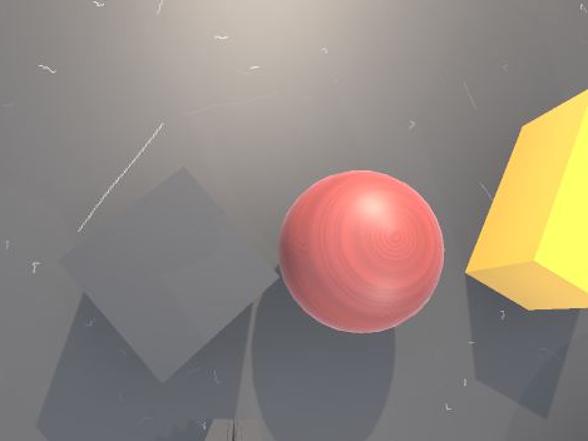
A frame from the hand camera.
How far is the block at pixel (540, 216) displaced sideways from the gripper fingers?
right by 11.2 cm
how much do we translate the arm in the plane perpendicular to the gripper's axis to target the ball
right by 3.6 cm and up by 4.3 cm
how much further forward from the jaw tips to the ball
2.7 cm
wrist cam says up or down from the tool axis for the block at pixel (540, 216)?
up
